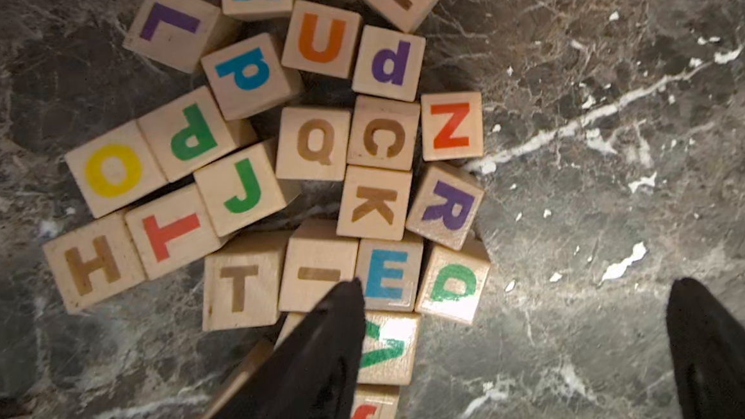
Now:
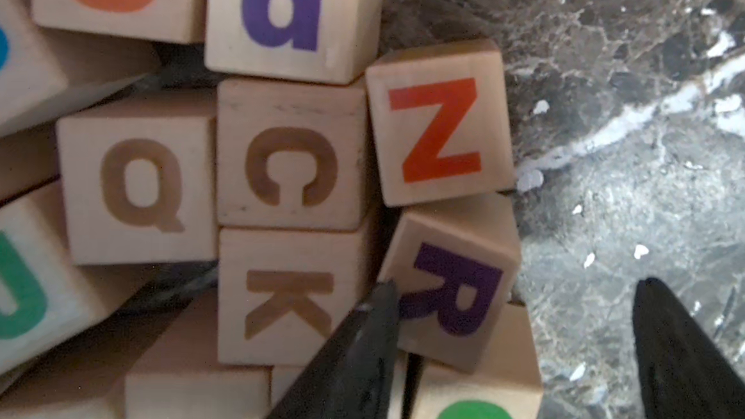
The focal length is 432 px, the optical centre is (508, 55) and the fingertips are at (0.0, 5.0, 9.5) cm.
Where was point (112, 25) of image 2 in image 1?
[315, 68]
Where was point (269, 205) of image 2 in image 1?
[371, 155]
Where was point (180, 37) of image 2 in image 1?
[344, 75]
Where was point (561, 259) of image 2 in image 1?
[503, 215]
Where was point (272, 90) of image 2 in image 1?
[380, 102]
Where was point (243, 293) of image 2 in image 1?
[353, 198]
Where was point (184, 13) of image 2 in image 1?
[347, 65]
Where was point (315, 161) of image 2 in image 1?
[395, 136]
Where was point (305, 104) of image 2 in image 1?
[394, 109]
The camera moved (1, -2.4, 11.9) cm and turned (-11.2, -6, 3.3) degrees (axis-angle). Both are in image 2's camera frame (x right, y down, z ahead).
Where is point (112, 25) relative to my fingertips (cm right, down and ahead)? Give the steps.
Match in image 1: (315, 68)
Lens distortion: small
Corrected for the turn = (315, 68) rotated by (11.2, 6, -3.3) degrees = (364, -6)
Shift in x = 364 - 112 = 252 px
Pixels from centre = 364 - 508 = -144 px
Depth = (focal length × move right - pixels from centre × move ahead) / shift = (432 × 1 - (-144) × 11.9) / 252 = (432 - (-1713.6)) / 252 = 2145.6 / 252 = 8.5 cm
Right of the camera = (x - centre x) × depth / focal length = (112 - 508) × 8.5 / 432 = -7.8 cm
Down from the camera = (y - centre y) × depth / focal length = (25 - 55) × 8.5 / 432 = -0.6 cm
From the fingertips = (right, down, depth) - fingertips = (-7.8, -0.6, 8.5) - (0.0, 5.0, 9.5) = (-7.8, -5.6, -1.0) cm
Between the fingers? no
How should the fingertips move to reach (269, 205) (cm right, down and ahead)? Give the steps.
Match in image 1: (371, 155)
Lens distortion: small
Corrected for the turn = (371, 155) rotated by (11.2, 6, -3.3) degrees = (426, 73)
Shift in x = 426 - 269 = 157 px
Pixels from centre = 426 - 508 = -82 px
Depth = (focal length × move right - pixels from centre × move ahead) / shift = (432 × 1 - (-82) × 11.9) / 157 = (432 - (-975.8)) / 157 = 1407.8 / 157 = 9.0 cm
Right of the camera ≈ -5.0 cm
Down from the camera ≈ 2.9 cm
From the fingertips = (right, down, depth) - fingertips = (-5.0, 2.9, 9.0) - (0.0, 5.0, 9.5) = (-5.0, -2.1, -0.5) cm
Between the fingers? no
